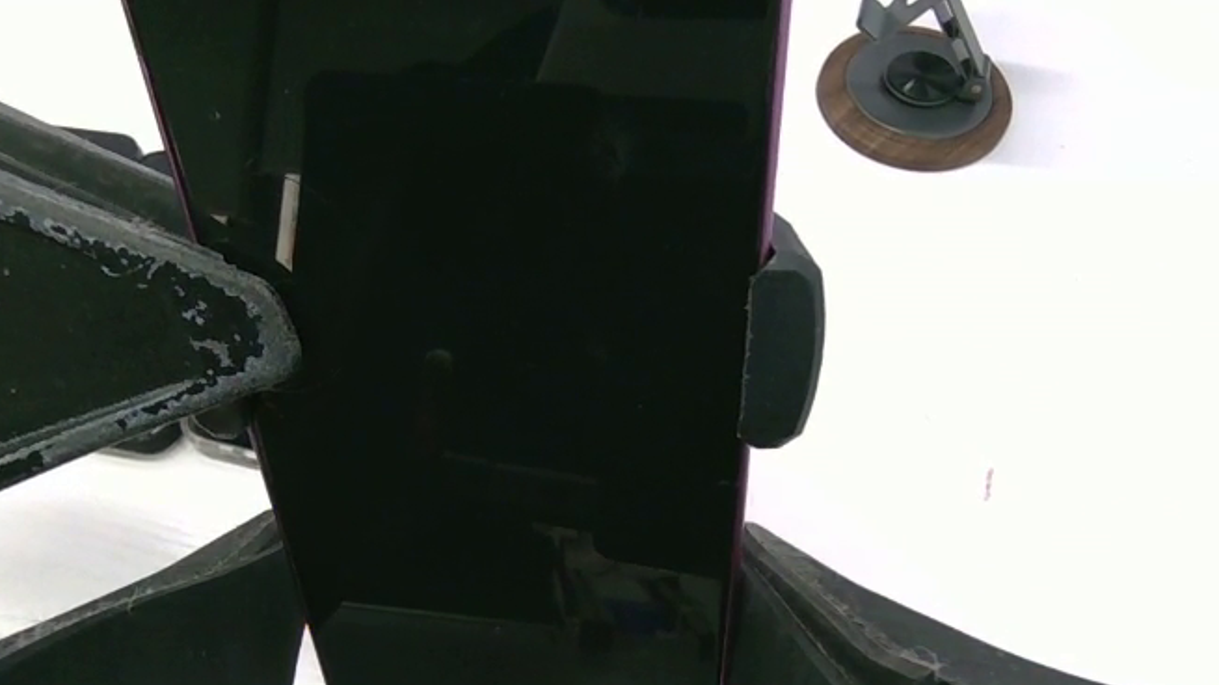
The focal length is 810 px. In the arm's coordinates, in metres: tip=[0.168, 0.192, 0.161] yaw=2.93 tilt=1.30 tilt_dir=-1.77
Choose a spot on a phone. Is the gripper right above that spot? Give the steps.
Phone: pixel (516, 151)
Going straight down, the gripper lands at: (511, 539)
Offset right in the image ≈ 0.004 m
Offset up in the image ≈ 0.022 m
Image right, in the arm's axes = (cos(yaw), sin(yaw)) = (cos(2.93), sin(2.93)) = (-0.978, 0.210)
Image up, in the arm's axes = (-sin(yaw), cos(yaw)) = (-0.210, -0.978)
Move = offset right · image right + offset up · image up = 0.004 · (-0.978, 0.210) + 0.022 · (-0.210, -0.978) = (-0.009, -0.021) m
Goal = tip + move = (0.168, 0.192) + (-0.009, -0.021) = (0.159, 0.171) m
Length of the move = √((-0.009)² + (-0.021)²) = 0.023 m
Lined up (within 0.02 m)? 0.023 ≥ 0.02, so no
